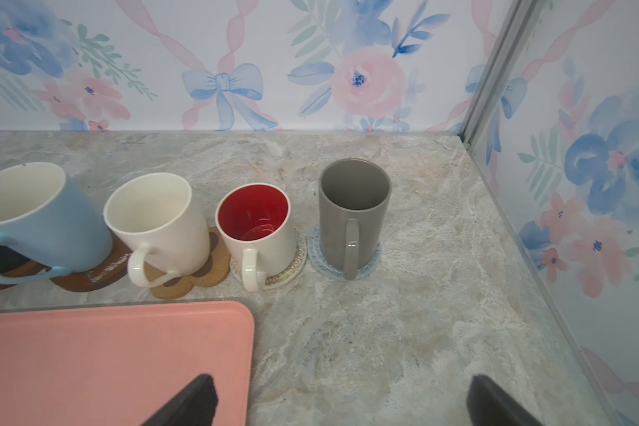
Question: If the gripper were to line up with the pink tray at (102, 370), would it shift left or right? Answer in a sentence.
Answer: To reach the pink tray at (102, 370), the hand has to go left.

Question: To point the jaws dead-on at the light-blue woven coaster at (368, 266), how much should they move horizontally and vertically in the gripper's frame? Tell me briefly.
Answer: Move the gripper 3.1 centimeters right and 11.9 centimeters down.

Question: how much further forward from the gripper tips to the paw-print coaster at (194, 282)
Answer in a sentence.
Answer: The remaining forward travel before the fingers are even with the paw-print coaster at (194, 282) is 22.5 centimeters.

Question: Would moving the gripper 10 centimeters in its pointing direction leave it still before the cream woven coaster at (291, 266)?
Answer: Yes.

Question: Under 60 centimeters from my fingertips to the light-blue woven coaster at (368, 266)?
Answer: Yes.

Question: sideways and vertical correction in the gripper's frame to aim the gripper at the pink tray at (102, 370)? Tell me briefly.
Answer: Move 25.8 centimeters left and 15.8 centimeters down.

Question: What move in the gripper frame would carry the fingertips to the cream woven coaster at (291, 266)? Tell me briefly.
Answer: You'd move 7.6 centimeters left, 11.3 centimeters down and 25.2 centimeters forward.

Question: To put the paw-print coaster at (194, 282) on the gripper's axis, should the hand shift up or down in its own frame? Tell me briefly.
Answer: It's down.

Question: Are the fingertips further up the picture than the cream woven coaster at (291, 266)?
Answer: No.

